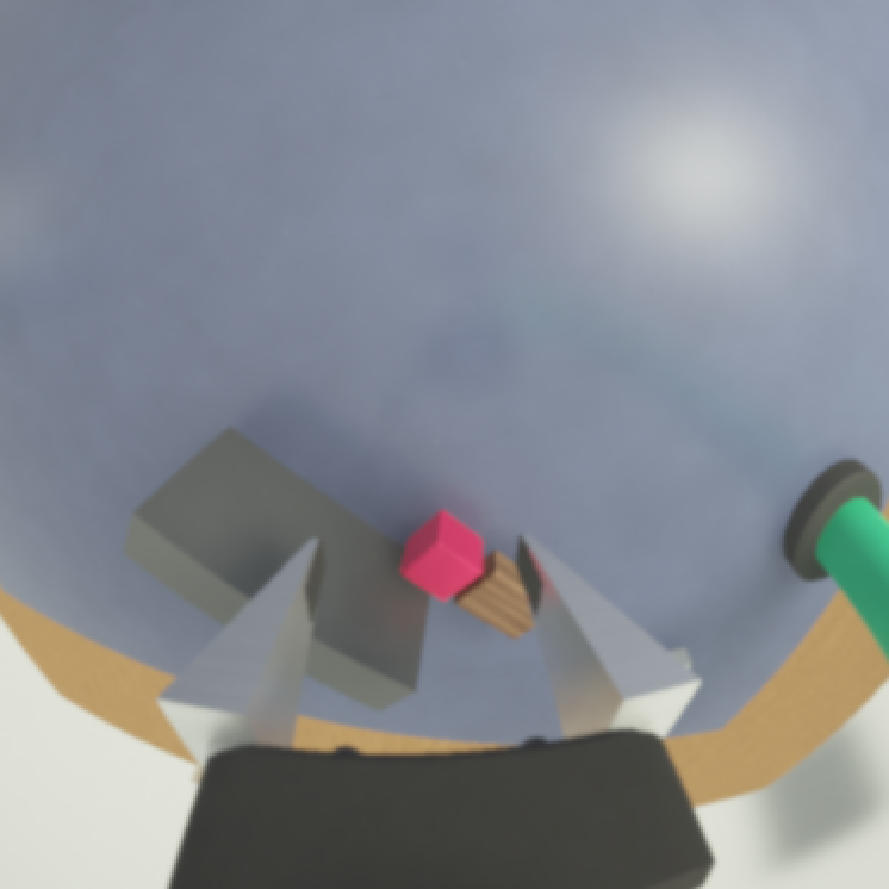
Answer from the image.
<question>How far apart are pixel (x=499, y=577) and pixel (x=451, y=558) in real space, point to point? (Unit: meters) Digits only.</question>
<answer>0.034</answer>
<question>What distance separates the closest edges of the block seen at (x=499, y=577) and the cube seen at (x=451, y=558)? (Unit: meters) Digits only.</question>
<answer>0.010</answer>
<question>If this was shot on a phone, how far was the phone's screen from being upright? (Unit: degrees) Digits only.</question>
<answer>64</answer>
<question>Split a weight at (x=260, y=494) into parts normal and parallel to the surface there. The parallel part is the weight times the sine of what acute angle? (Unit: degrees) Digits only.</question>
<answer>90</answer>
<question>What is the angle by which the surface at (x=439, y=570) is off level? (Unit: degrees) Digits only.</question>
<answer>0</answer>
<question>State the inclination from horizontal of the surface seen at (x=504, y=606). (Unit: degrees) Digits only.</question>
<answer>0</answer>
